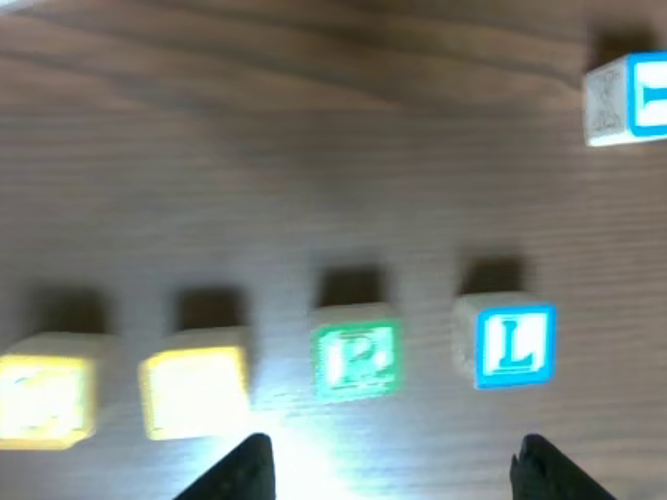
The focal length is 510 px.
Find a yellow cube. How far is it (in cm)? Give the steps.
Location: (194, 382)
Opposite edges: (190, 330), (198, 435)
Apparent size = √((198 − 190)² + (435 − 330)²) = 105 px
Real size ≈ 3.9 cm
Distance = focal length × real size / apparent size = 510 × 3.9 / 105 = 18.9 cm
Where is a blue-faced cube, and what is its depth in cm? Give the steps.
Location: (642, 88)
Opposite edges: (638, 53), (646, 141)
Apparent size = √((646 − 638)² + (141 − 53)²) = 88 px
Real size ≈ 3.1 cm
Distance = focal length × real size / apparent size = 510 × 3.1 / 88 = 18.0 cm
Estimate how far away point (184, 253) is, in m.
0.20
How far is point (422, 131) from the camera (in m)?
0.20
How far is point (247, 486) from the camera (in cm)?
7.9
